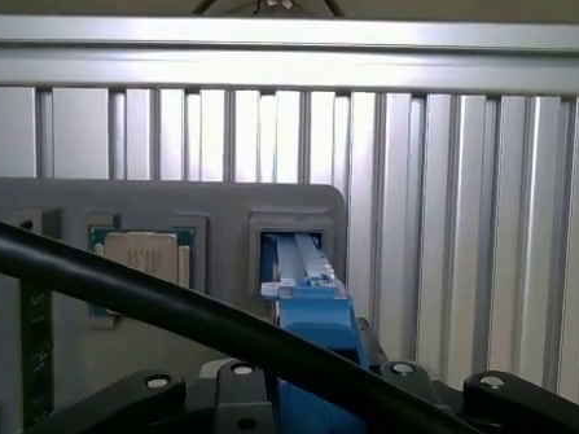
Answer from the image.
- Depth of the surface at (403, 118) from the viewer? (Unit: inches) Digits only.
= 10.8
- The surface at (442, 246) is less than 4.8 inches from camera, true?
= no
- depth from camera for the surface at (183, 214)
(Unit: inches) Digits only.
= 10.3
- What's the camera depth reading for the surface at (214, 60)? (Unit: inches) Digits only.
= 10.5
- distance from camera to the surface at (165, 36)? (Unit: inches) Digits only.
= 10.4
